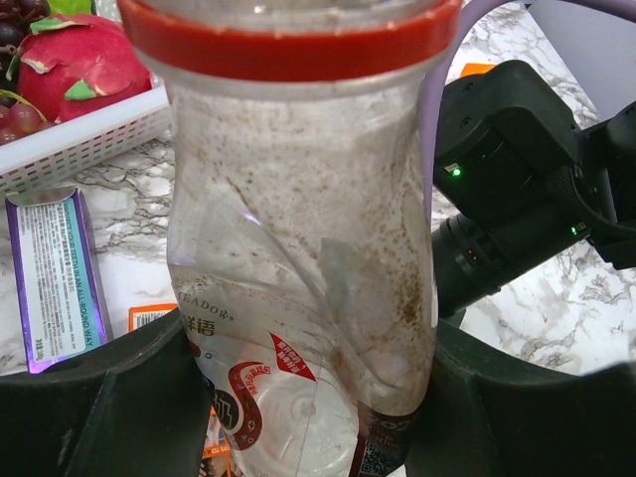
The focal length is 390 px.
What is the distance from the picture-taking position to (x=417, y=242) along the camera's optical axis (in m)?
0.074

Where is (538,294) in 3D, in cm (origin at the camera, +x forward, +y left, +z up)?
(48.8, -27.5, -6.5)

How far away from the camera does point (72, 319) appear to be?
0.270 m

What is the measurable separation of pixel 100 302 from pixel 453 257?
25.7 cm

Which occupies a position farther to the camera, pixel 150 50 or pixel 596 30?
pixel 596 30

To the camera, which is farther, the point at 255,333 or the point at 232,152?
the point at 255,333

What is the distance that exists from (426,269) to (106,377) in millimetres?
62

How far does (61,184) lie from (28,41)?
113 mm

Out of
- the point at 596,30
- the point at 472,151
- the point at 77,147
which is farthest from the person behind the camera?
the point at 596,30

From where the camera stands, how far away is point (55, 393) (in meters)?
0.053

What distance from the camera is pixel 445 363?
3.00 inches

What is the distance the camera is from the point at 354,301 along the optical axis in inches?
2.85

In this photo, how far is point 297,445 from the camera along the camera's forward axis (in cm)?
10.0

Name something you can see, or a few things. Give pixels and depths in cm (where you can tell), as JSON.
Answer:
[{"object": "clear bottle", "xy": [299, 249]}, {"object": "fruit basket", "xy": [90, 139]}, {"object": "purple packet", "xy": [55, 273], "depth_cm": 27.8}]

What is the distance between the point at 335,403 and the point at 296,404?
0.011m

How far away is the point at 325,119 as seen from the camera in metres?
0.057

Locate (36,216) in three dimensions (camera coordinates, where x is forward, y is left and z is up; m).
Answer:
(0.290, 0.214, 0.020)

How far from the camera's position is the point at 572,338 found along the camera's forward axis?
47.7 centimetres
